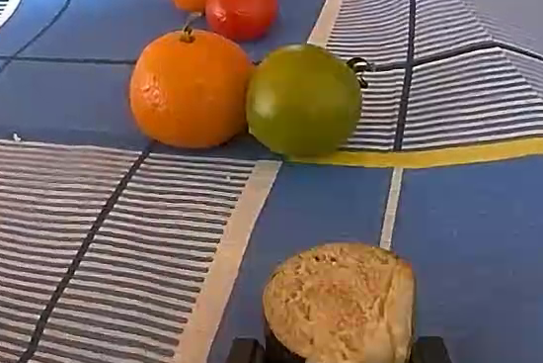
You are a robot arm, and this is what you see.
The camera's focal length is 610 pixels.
how far is it the red tomato near (241,5) to the green fruit near (301,108) Roughly 0.080 m.
Estimate the green fruit's real width, not how big it looks in the image. Roughly 0.032 m.
